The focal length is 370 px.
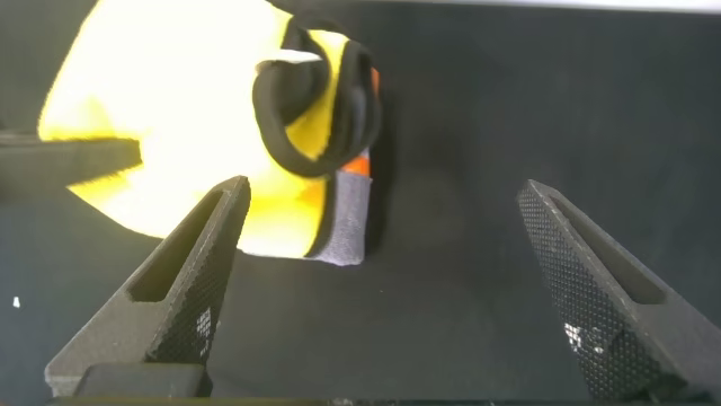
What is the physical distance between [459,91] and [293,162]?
0.267m

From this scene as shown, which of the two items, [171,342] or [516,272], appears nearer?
[171,342]

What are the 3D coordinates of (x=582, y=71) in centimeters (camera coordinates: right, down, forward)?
(20.7, -12.5, 33.4)

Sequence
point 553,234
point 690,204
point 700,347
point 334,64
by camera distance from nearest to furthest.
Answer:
point 700,347 < point 553,234 < point 334,64 < point 690,204

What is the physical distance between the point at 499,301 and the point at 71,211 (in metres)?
0.569

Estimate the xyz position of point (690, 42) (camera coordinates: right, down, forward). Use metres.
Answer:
(0.285, -0.141, 0.311)

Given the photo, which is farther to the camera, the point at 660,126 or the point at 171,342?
the point at 660,126

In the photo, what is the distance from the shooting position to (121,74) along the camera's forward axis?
172mm

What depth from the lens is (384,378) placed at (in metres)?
0.360

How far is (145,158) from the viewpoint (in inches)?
7.03

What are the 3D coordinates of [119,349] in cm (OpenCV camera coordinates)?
(-4.4, 2.6, 6.7)

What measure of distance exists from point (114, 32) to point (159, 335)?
6.57 inches

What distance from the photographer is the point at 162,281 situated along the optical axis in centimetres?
8.6

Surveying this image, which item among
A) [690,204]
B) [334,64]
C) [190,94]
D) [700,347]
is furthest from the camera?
[690,204]

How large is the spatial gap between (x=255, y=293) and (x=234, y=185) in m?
0.322

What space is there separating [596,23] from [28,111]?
76.6 cm

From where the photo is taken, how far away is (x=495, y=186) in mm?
349

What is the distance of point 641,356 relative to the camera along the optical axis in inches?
2.80

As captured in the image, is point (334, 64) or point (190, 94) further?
point (334, 64)

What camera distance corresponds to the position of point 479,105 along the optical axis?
1.180ft

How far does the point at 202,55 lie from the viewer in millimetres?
169

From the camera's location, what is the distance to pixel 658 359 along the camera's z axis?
67 mm

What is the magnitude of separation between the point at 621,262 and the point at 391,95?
1.073 ft
